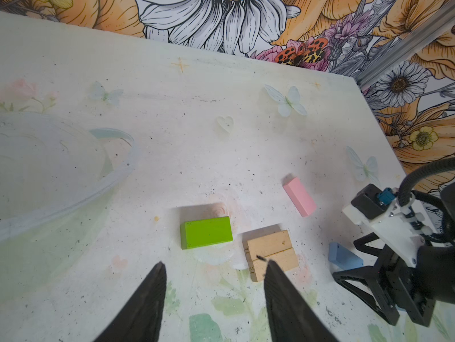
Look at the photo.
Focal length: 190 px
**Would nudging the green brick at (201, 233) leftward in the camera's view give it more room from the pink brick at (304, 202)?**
Yes

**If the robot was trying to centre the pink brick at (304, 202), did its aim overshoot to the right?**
No

